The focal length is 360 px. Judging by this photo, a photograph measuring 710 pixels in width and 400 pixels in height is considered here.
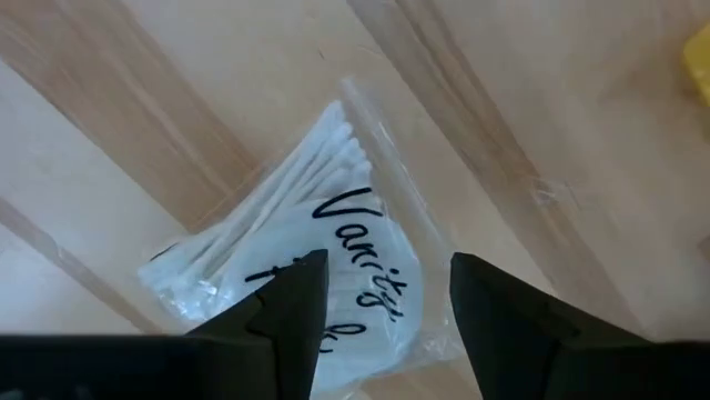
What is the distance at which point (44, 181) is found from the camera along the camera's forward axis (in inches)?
4.57

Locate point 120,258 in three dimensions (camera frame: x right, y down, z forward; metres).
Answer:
(-0.083, 0.020, 0.126)

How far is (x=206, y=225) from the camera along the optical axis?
0.410ft

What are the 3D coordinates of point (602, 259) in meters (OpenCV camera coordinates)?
(0.099, 0.023, 0.142)

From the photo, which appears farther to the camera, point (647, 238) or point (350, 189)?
point (647, 238)

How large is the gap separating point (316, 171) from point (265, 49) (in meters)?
0.041

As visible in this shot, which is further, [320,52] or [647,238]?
[647,238]

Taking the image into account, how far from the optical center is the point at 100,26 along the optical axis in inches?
4.07

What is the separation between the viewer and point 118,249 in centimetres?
12.5

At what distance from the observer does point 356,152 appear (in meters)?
0.105

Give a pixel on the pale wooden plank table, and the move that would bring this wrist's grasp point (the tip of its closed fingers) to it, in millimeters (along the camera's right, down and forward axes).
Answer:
(132,90), offset (-79, -53, 0)

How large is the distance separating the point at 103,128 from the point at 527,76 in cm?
13.7

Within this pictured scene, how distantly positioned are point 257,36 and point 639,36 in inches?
4.80

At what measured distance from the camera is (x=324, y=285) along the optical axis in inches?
3.81

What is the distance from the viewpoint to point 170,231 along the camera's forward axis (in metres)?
0.125

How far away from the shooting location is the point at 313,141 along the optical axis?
0.105 m

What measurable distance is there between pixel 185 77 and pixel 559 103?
0.399 ft
